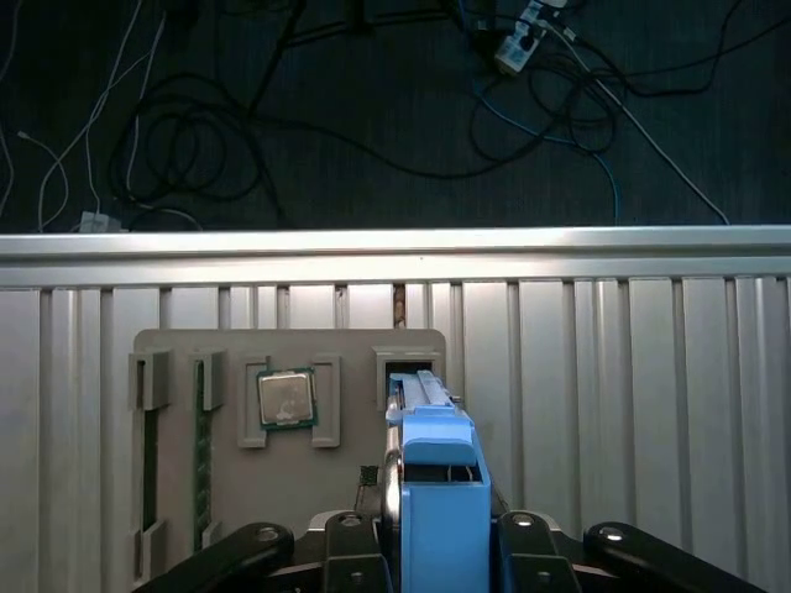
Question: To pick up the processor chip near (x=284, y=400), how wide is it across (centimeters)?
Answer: 3.6 cm

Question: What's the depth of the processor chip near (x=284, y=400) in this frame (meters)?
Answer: 0.312 m

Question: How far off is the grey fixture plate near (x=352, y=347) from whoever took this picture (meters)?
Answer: 0.327 m

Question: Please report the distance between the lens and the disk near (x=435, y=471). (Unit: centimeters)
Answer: 12.0 cm

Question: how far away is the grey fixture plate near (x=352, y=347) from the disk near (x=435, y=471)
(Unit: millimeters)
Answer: 211 mm

